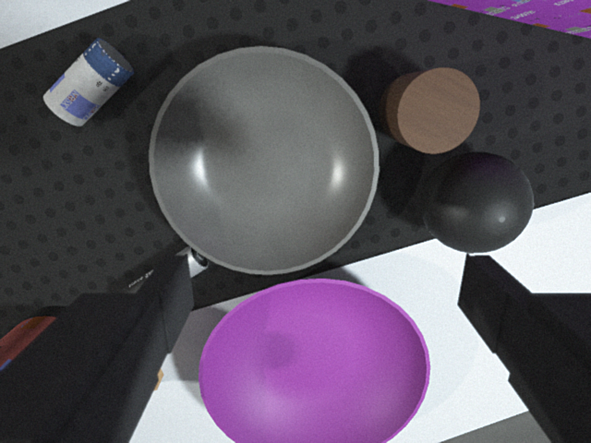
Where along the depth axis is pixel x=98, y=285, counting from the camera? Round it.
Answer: Roughly 29 centimeters.
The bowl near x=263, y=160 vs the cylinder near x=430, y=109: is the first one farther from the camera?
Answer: Yes.
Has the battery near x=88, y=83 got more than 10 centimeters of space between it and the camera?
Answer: Yes.
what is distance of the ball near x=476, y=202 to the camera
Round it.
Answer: That's 21 centimeters.
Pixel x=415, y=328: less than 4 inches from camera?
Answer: No.
